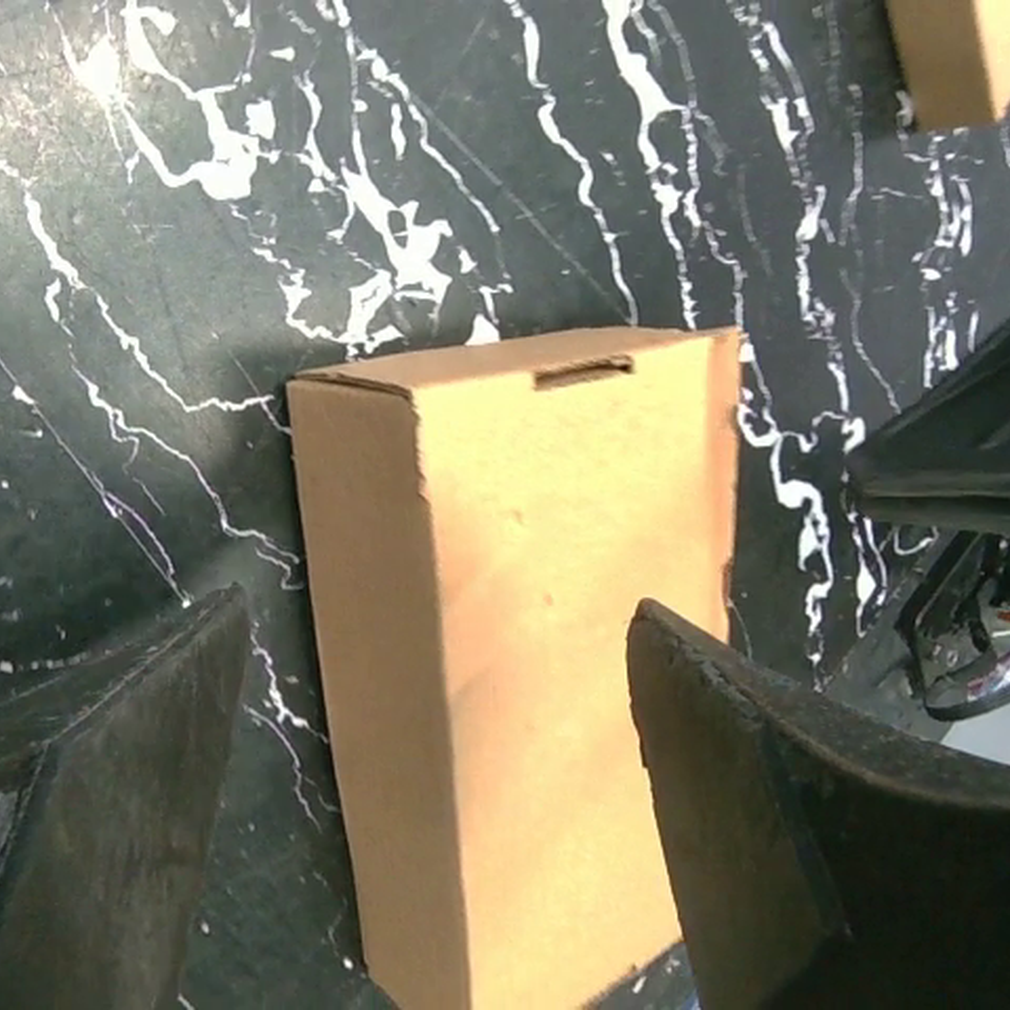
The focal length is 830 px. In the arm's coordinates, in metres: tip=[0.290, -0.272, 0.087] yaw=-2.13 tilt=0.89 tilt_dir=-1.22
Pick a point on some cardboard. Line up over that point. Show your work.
Cardboard: pixel (971, 53)
Where the gripper would land: (269, 541)
Offset right in the image ~ 0.271 m
Offset up in the image ~ 0.153 m
Image right, in the arm's axes = (cos(yaw), sin(yaw)) = (cos(-2.13), sin(-2.13)) = (-0.531, -0.848)
Image up, in the arm's axes = (-sin(yaw), cos(yaw)) = (0.848, -0.531)
Move = offset right * image right + offset up * image up = 0.271 * (-0.531, -0.848) + 0.153 * (0.848, -0.531) = (-0.014, -0.311) m
Target = tip + move = (0.290, -0.272) + (-0.014, -0.311) = (0.276, -0.583) m
Length of the move = sqrt((-0.014)**2 + (-0.311)**2) = 0.311 m
Lined up before moving (within 0.02 m)? 0.311 >= 0.02, so no
